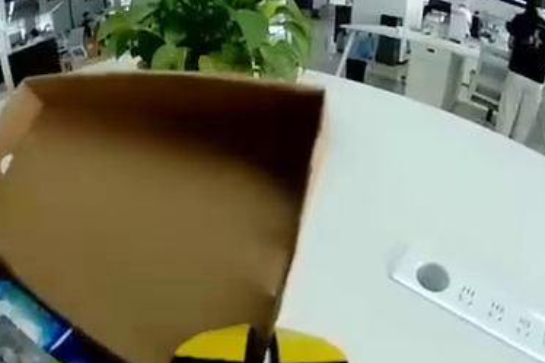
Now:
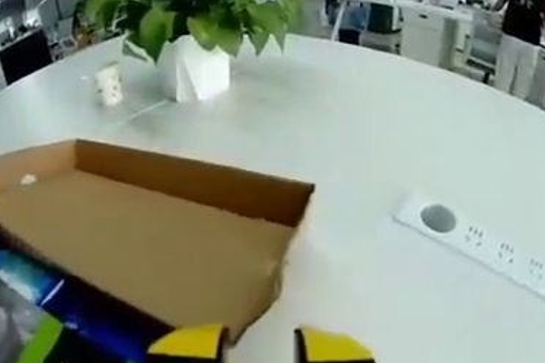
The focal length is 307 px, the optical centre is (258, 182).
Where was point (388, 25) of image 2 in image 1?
[395, 57]
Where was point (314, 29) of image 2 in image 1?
[321, 55]
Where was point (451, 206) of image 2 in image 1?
[445, 264]
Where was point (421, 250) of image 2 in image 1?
[414, 307]
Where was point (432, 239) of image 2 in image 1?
[425, 299]
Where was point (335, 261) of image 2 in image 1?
[330, 318]
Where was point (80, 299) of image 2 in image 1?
[89, 350]
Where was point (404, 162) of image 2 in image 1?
[404, 217]
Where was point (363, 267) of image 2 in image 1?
[356, 325]
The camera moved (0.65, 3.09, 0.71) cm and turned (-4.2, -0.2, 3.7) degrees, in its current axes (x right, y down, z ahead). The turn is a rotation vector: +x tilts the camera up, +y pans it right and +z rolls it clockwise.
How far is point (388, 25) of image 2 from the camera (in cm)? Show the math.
Same point in image 1: (395, 57)
Lens distortion: too large to triangulate
Estimated depth ≈ 369.8 cm
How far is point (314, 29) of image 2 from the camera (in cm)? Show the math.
Same point in image 1: (321, 55)
Lens distortion: too large to triangulate
Estimated depth ≈ 389.6 cm
